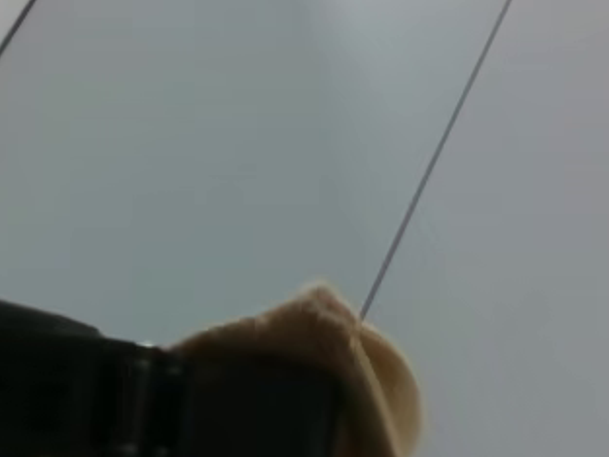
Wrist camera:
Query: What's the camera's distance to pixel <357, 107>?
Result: Approximately 735 mm
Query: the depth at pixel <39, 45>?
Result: Approximately 920 mm
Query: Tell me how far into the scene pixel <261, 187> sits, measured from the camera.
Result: Approximately 728 mm
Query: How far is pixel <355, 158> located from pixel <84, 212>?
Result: Approximately 193 mm
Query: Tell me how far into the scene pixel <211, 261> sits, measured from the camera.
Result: Approximately 709 mm
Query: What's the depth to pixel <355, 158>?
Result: Approximately 711 mm
